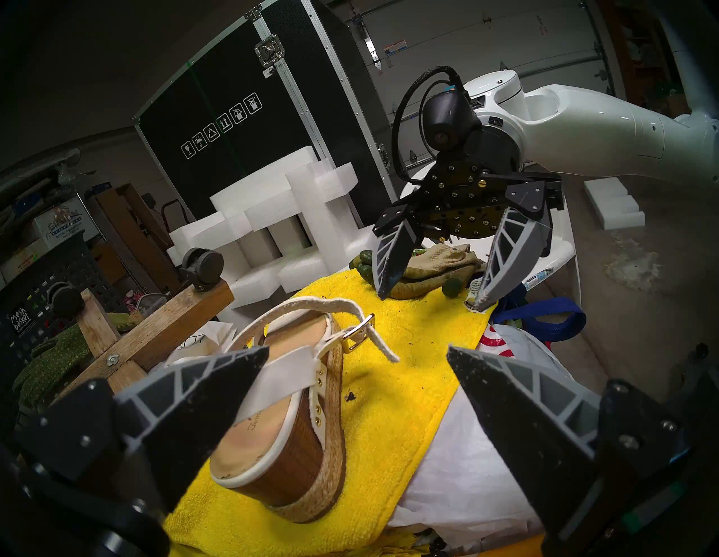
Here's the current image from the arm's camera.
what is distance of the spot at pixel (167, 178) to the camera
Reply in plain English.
1.32 m or so.
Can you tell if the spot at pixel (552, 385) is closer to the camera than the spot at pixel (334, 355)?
yep
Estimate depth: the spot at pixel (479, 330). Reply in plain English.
The spot at pixel (479, 330) sits about 0.24 m away.
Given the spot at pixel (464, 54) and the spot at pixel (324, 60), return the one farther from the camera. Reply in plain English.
The spot at pixel (464, 54) is further.
